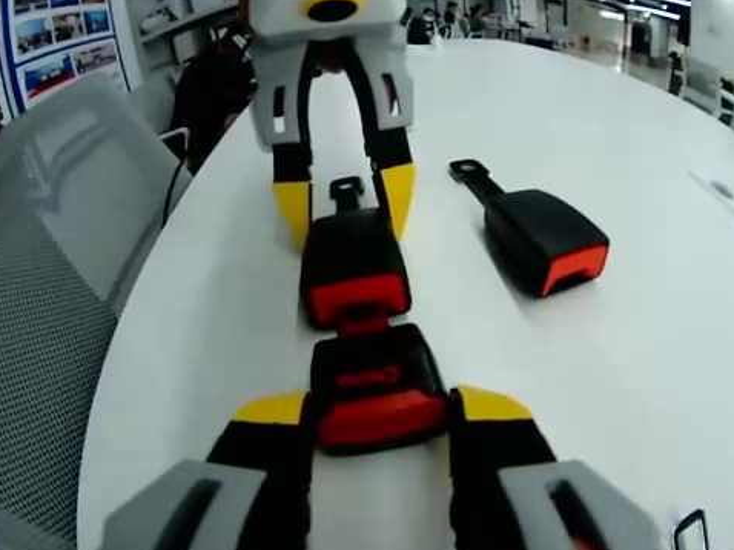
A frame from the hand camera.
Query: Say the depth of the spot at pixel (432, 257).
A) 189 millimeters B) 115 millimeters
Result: A
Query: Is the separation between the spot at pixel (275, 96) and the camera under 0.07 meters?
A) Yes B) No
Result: B
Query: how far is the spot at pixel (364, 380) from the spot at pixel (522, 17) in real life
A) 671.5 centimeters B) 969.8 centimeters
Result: A
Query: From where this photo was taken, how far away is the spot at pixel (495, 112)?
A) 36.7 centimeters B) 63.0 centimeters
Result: A
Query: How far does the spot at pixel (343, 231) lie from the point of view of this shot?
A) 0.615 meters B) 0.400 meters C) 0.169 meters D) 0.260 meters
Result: C
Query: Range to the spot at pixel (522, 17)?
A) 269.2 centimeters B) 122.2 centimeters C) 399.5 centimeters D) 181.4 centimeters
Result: C
